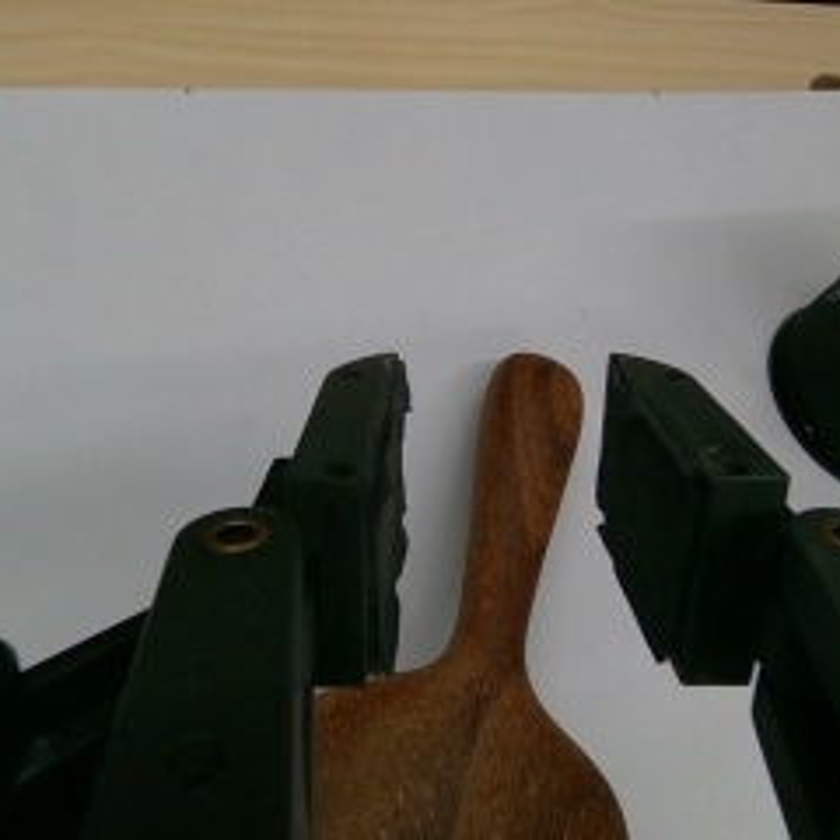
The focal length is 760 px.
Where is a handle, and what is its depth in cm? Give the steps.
Pixel: (533, 397)
Endpoints: (475, 503), (554, 519)
Size in pixels = √((554 - 475)² + (519 - 503)²) = 81 px
Real size ≈ 2.2 cm
Distance from the camera = focal length · real size / size in pixels = 760 · 2.2 / 81 = 20.6 cm
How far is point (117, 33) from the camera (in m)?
0.30
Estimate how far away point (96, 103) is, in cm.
25.9
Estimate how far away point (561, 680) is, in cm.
20.8
